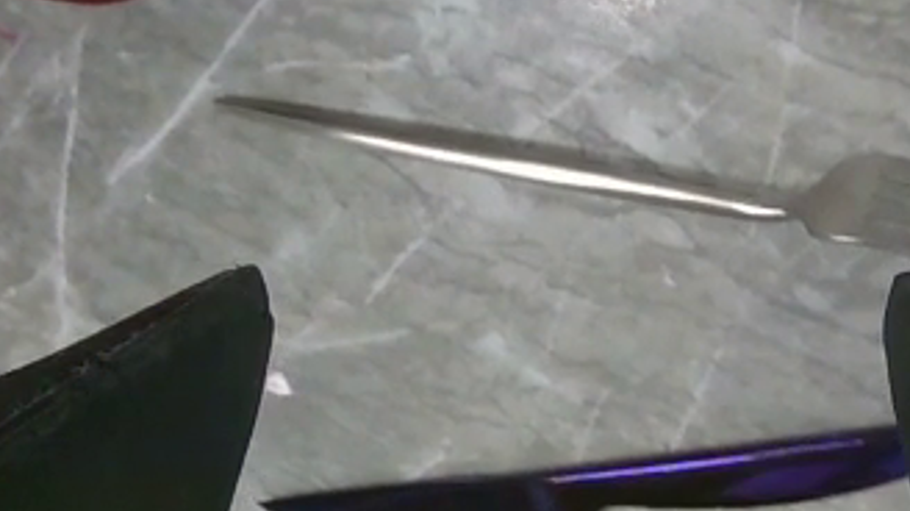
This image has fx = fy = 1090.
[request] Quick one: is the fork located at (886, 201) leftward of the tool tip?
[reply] No
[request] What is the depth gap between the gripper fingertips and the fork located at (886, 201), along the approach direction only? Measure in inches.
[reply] 2.8
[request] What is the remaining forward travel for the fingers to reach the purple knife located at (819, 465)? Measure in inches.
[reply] 1.5
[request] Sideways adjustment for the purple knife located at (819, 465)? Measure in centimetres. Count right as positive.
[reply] +5.8
